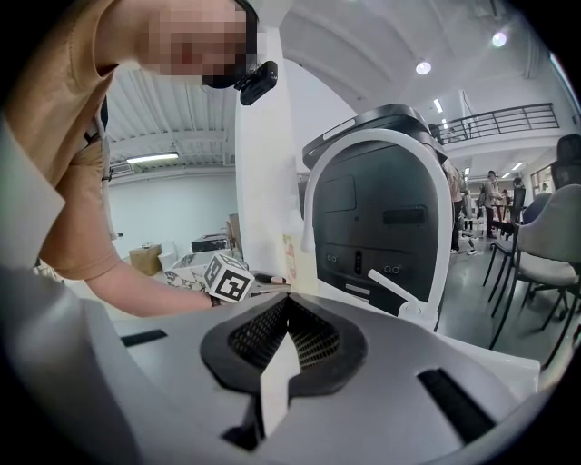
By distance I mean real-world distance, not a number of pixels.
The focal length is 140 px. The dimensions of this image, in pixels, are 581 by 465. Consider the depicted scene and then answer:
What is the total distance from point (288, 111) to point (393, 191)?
0.590 metres

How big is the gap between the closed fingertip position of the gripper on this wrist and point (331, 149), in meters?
0.200

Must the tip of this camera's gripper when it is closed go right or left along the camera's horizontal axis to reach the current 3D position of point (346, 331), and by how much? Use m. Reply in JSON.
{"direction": "right", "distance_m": 0.035}

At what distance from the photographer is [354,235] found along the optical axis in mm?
451

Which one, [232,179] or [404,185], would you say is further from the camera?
[232,179]

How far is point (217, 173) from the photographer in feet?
11.322

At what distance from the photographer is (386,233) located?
36.5cm

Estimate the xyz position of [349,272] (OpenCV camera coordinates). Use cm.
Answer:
(22.4, 16.9, 47.8)

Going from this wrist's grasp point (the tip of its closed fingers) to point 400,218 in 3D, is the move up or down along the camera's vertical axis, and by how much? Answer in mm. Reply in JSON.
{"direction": "up", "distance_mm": 81}

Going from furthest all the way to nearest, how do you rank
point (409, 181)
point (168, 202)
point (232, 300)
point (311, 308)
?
point (168, 202), point (409, 181), point (232, 300), point (311, 308)

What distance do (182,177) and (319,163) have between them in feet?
14.783

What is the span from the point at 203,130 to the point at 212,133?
0.641 feet

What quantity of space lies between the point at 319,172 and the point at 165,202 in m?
4.563

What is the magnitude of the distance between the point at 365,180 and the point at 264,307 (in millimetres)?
461

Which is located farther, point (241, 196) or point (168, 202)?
point (168, 202)

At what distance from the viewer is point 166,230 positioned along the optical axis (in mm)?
3094

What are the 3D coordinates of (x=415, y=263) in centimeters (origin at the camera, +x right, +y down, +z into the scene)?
(35.9, 10.2, 30.4)

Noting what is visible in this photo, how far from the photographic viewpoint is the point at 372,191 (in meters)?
0.385

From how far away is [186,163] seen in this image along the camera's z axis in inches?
123.73

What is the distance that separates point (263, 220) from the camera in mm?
517

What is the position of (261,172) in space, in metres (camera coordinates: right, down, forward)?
(-0.107, -0.217, 0.506)

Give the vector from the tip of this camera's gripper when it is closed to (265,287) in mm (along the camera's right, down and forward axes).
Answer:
(-46, 80, 184)

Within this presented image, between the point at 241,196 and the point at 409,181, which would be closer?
the point at 409,181

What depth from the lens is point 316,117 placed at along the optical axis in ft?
5.672

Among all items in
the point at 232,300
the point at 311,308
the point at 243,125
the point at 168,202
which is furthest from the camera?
the point at 168,202

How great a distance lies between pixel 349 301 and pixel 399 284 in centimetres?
19.0

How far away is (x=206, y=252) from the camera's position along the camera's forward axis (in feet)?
3.355
